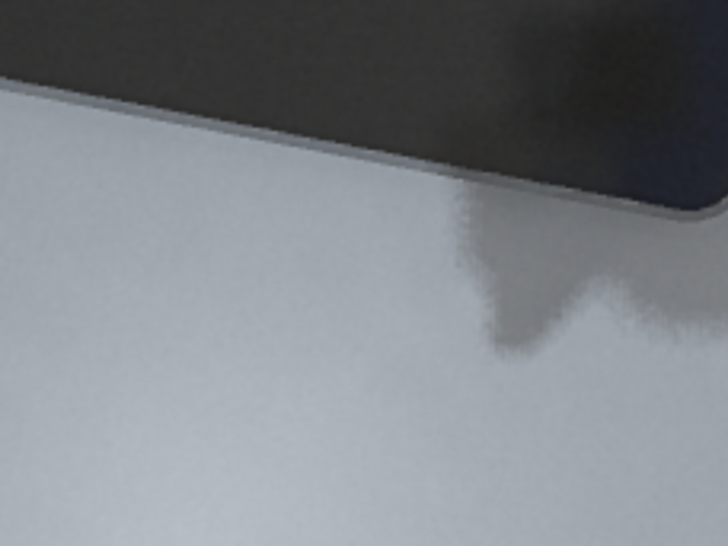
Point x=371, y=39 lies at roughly 22.0 cm from the camera.
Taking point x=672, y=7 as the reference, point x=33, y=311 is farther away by 3.2 cm.
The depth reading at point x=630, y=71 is 21.4 cm.
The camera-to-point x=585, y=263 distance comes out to 22.8 cm.
